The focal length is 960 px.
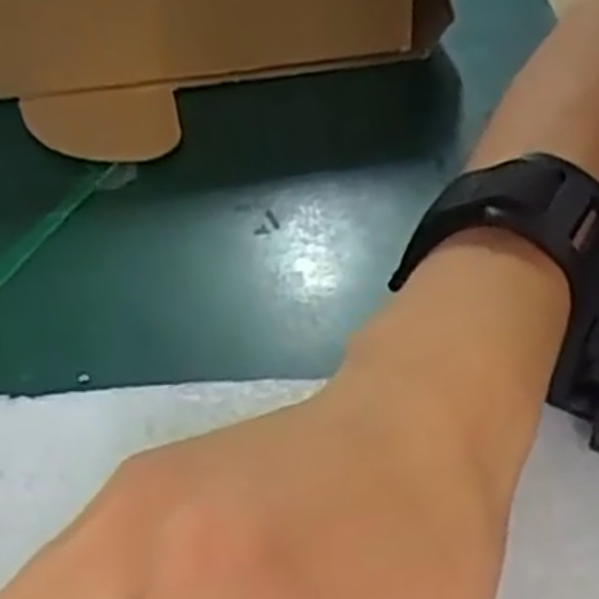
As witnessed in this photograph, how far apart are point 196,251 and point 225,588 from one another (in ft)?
0.64

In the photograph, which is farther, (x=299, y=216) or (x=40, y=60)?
(x=40, y=60)

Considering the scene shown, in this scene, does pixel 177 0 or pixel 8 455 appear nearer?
pixel 8 455

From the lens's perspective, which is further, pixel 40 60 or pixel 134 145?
pixel 134 145

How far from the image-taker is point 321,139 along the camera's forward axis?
17.35 inches

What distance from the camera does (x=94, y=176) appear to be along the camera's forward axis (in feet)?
1.26

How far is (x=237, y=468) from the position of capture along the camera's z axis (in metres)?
0.19

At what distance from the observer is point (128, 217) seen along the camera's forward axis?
0.37m

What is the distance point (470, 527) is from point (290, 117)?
267mm

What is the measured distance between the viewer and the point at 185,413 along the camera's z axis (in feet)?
0.94

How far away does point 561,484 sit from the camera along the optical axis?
270 millimetres

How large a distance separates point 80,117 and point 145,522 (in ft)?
0.94

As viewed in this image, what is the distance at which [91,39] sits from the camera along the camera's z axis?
0.40 meters

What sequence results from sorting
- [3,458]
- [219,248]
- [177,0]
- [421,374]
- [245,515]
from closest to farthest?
[245,515] → [421,374] → [3,458] → [219,248] → [177,0]

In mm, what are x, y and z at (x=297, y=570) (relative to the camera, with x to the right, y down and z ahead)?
(0, 49, 177)

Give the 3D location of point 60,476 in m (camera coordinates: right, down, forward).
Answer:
(-0.067, 0.050, 0.275)

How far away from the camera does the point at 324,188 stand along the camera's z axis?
380 millimetres

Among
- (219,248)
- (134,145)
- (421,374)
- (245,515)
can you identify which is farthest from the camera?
(134,145)

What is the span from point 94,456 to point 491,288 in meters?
0.12

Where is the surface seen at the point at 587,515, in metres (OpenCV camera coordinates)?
(0.078, 0.058, 0.263)

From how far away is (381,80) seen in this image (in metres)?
0.44

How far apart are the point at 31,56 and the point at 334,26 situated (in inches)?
5.22

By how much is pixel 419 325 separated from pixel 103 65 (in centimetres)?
23.4
